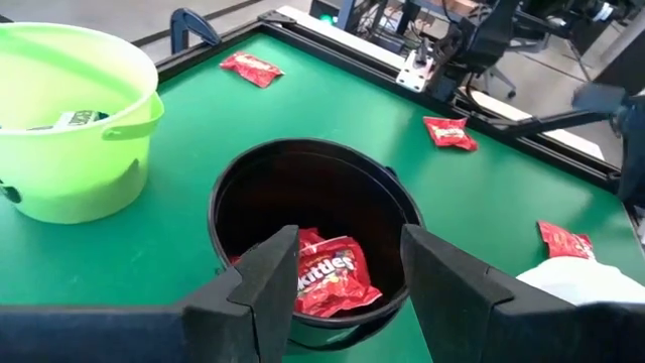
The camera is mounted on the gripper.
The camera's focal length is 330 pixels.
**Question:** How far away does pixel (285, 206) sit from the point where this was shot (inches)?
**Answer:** 11.3 in

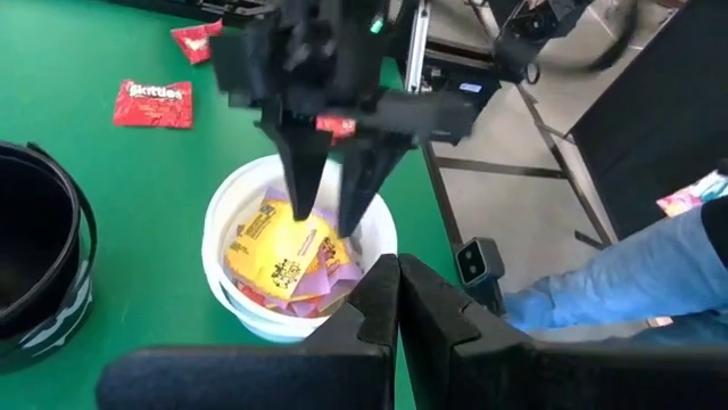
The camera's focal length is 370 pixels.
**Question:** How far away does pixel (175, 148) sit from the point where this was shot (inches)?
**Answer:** 16.6 in

